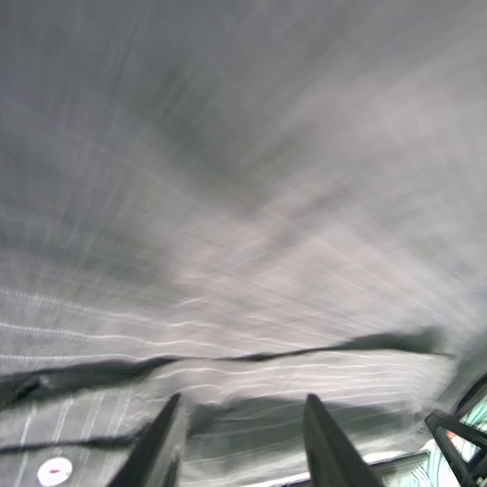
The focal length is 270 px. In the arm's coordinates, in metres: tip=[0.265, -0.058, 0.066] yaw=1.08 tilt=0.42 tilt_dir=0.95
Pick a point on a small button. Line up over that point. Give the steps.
Small button: at (56, 469)
Going straight down, the gripper lands at: (194, 298)
Error right in the image ≈ -0.085 m
Error up in the image ≈ -0.079 m
Image right, in the arm's axes = (cos(yaw), sin(yaw)) = (cos(1.08), sin(1.08)) = (0.471, 0.882)
Image up, in the arm's axes = (-sin(yaw), cos(yaw)) = (-0.882, 0.471)
Move = error right × image right + error up × image up = -0.085 × (0.471, 0.882) + (-0.079) × (-0.882, 0.471) = (0.030, -0.112) m
Target = tip + move = (0.265, -0.058) + (0.030, -0.112) = (0.295, -0.170) m
Distance to move = √(0.030² + (-0.112)²) = 0.116 m
Lined up already (within 0.02 m)? 0.116 ≥ 0.02, so no
